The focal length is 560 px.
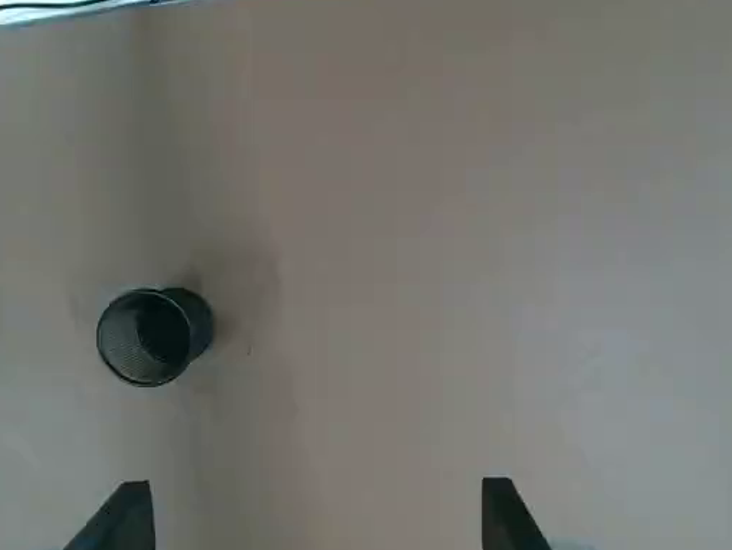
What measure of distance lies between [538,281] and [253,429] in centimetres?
35.0

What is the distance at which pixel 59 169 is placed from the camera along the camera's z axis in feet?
1.927

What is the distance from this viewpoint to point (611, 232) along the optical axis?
0.611 m

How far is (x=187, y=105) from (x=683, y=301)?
0.579 metres

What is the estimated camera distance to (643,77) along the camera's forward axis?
1.997ft

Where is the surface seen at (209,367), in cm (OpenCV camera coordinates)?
(-17.0, 10.1, 59.8)

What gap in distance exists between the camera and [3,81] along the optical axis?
584 millimetres

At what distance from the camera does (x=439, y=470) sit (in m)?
0.610

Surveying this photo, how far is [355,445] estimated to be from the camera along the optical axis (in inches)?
23.85

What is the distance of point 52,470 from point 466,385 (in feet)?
1.520

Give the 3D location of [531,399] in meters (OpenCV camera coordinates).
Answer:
(0.181, 0.137, 0.612)

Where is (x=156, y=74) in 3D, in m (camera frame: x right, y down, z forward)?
(-0.224, -0.214, 0.589)

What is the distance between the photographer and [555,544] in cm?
61.6

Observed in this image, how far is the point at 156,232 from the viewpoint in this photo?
59.3 centimetres

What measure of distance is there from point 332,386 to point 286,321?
3.40 inches

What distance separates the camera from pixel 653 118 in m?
0.610

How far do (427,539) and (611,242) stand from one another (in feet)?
1.259

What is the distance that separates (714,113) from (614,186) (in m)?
0.134
